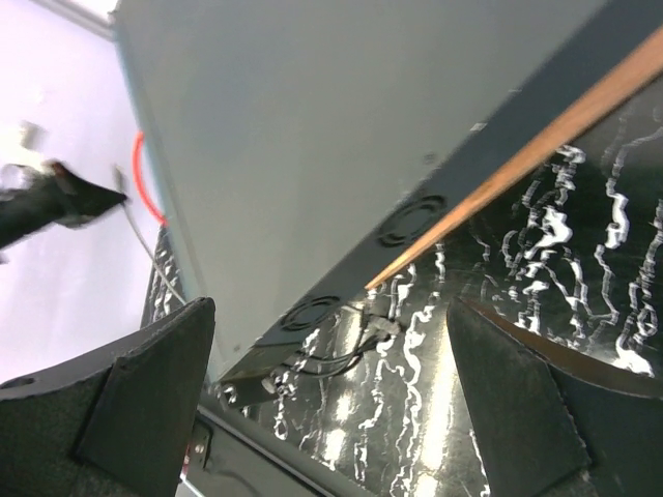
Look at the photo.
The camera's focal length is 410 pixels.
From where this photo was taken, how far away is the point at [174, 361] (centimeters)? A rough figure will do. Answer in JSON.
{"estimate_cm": 11}

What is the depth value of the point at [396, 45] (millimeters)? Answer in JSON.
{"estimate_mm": 182}

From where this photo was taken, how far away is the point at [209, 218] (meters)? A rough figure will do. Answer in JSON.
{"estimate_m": 0.27}

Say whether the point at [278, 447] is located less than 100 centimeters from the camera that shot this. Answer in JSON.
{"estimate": true}

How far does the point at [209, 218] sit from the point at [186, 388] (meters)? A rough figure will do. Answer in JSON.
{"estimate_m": 0.17}

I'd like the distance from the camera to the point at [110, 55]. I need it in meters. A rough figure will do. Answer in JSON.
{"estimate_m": 0.88}

